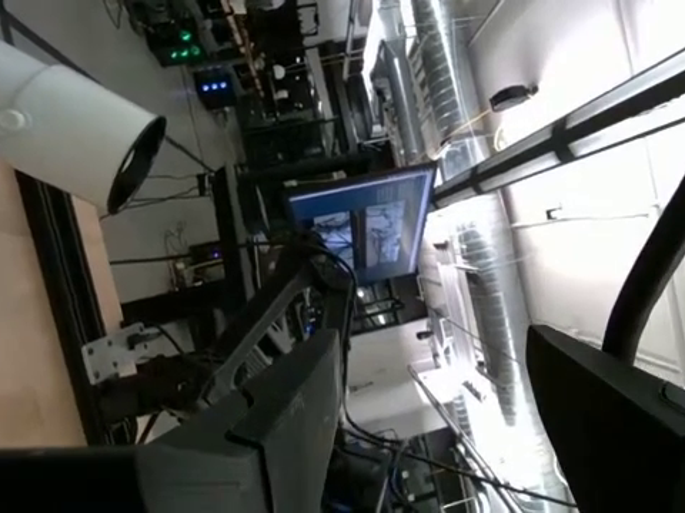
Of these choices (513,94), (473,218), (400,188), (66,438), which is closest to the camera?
(66,438)

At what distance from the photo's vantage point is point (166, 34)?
4.490 meters

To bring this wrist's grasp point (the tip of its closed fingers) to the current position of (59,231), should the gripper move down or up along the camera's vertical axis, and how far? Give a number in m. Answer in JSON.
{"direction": "up", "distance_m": 0.051}

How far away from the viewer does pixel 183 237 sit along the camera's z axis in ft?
12.997

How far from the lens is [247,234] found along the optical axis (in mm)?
1270

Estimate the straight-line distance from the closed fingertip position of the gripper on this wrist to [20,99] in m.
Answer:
0.437

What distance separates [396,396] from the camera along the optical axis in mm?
5575

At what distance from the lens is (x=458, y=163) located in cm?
449.7

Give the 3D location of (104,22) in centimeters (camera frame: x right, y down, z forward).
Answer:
(-172.2, -171.4, 354.4)

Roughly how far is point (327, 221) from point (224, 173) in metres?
0.312

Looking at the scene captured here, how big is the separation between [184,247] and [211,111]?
2.527 metres

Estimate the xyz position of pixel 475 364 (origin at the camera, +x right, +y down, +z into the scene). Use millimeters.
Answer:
(1508, 1214, 5074)

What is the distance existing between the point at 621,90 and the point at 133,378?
178.8 cm

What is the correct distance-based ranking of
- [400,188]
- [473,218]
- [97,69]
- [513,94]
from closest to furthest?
[400,188]
[97,69]
[513,94]
[473,218]

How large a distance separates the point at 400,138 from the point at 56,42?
3.664 meters

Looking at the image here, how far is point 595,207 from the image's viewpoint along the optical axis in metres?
3.132

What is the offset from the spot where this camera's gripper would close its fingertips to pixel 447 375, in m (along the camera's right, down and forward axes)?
(1.284, 1.455, 5.502)

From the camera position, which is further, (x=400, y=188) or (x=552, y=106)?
(x=552, y=106)

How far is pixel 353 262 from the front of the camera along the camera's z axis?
1.649 metres

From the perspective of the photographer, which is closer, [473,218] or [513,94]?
[513,94]

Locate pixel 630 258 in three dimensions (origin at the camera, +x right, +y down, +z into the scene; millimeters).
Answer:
(1921, 13, 2902)

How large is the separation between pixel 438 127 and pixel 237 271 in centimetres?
389.2

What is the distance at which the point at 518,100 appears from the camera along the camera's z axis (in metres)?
3.684

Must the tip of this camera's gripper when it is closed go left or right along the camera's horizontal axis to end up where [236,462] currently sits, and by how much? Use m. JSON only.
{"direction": "left", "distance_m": 0.033}

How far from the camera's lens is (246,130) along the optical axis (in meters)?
5.745

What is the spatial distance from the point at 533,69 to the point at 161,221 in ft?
10.191

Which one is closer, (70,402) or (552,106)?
(70,402)
